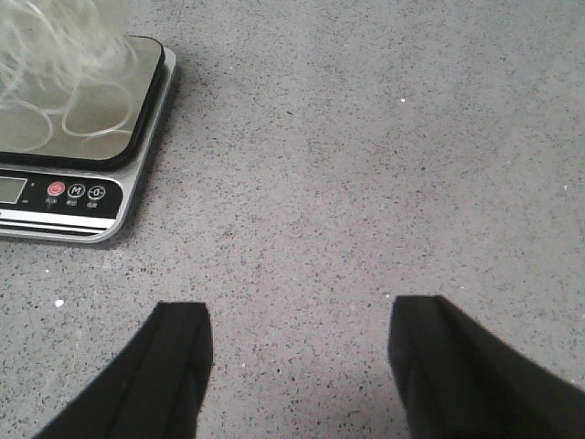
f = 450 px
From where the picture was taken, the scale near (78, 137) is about 33.4 centimetres away.
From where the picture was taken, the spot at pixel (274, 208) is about 34.8 centimetres away.
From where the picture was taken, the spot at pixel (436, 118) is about 40.8 centimetres away.
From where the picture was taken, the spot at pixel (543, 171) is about 37.8 centimetres away.
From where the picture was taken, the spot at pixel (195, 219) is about 34.0 centimetres away.
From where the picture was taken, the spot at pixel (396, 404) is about 27.3 centimetres away.
